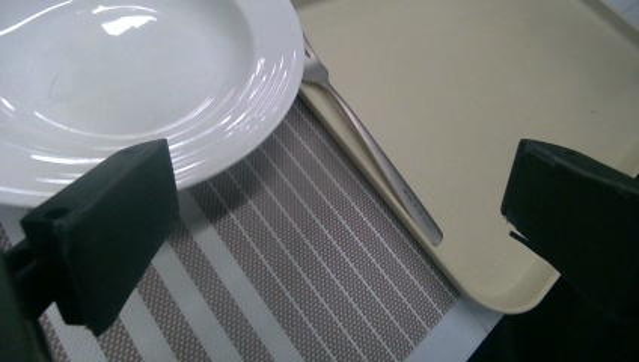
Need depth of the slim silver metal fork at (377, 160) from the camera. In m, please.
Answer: 0.216 m
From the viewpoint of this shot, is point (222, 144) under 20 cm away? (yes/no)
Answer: yes
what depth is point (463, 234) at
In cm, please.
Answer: 21.1 cm
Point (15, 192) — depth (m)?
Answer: 0.134 m
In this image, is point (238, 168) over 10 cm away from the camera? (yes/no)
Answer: yes
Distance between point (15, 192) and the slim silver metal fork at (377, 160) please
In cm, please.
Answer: 18.4 cm
